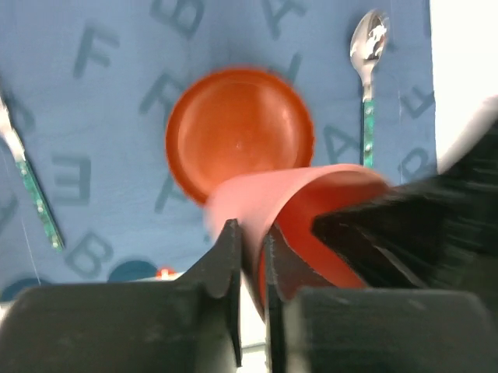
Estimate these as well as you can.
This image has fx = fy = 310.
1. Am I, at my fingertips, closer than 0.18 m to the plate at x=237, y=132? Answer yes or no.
no
